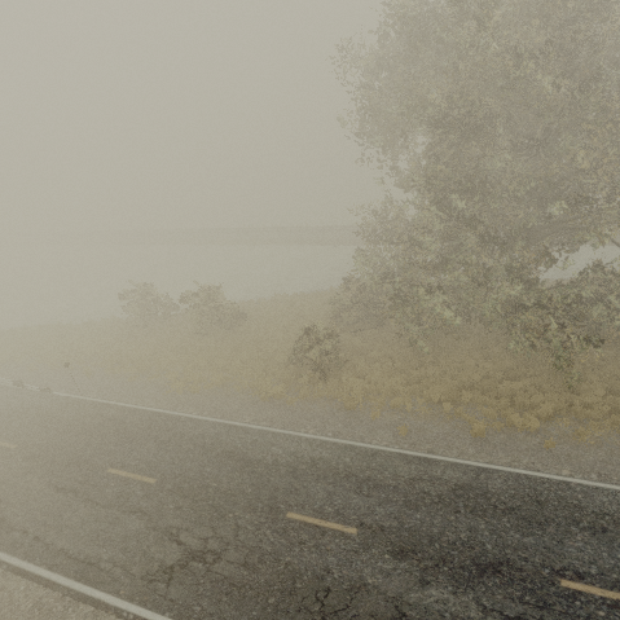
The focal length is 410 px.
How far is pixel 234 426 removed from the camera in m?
16.8

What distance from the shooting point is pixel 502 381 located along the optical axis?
17518mm

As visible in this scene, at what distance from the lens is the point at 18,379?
23.9 metres

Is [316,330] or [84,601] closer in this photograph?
[84,601]

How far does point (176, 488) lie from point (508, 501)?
10.6 m

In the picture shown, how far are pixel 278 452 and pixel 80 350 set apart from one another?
17463 mm

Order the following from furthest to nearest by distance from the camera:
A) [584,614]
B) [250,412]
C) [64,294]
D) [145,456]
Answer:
[64,294]
[250,412]
[145,456]
[584,614]

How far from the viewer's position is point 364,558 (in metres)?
10.4

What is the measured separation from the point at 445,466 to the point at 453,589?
13.8 feet

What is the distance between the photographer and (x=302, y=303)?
28.2 m

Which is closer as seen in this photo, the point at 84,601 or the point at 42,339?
the point at 84,601

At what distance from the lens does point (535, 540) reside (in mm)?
10091

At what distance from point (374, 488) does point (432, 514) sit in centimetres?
197

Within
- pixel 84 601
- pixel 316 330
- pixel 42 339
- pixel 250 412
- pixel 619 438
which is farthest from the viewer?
pixel 42 339

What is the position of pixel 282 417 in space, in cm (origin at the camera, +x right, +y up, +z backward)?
(-109, -456, -1713)

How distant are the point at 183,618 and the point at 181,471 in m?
5.26

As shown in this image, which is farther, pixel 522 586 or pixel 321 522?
pixel 321 522

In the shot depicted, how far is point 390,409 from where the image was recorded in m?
16.5

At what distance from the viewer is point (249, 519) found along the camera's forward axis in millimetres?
12195
